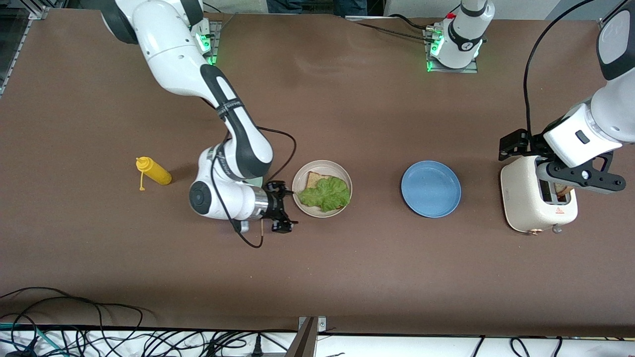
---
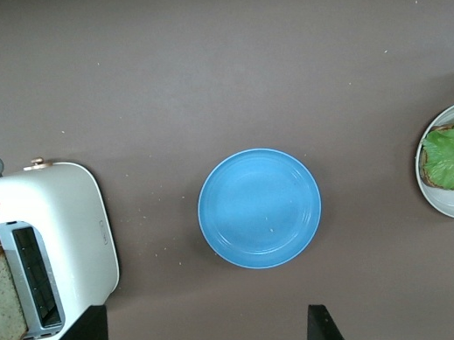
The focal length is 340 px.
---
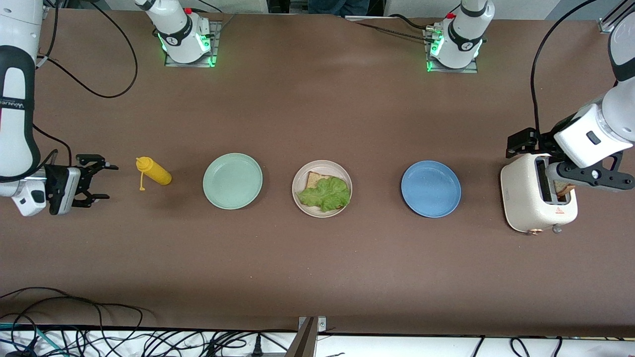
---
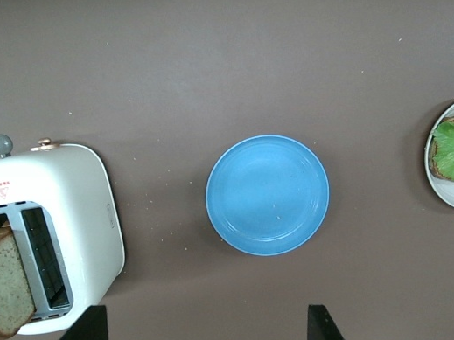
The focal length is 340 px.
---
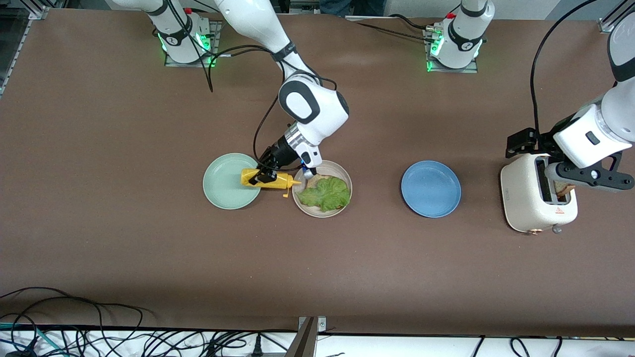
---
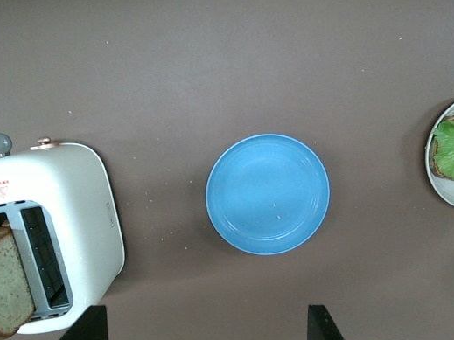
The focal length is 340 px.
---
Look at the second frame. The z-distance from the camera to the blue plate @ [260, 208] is 56 cm.
